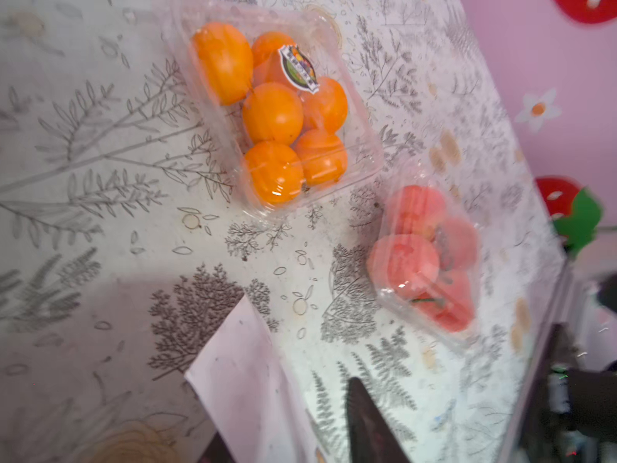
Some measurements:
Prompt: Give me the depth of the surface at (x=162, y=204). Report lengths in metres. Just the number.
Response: 0.118

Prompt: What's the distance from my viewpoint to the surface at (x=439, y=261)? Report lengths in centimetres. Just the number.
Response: 16.7

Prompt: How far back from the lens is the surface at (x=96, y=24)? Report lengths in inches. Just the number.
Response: 4.7

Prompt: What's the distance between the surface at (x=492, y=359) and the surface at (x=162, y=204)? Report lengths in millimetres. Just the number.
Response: 299

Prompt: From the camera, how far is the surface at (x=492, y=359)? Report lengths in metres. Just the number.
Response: 0.243

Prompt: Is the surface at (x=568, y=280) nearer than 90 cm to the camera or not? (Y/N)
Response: Y

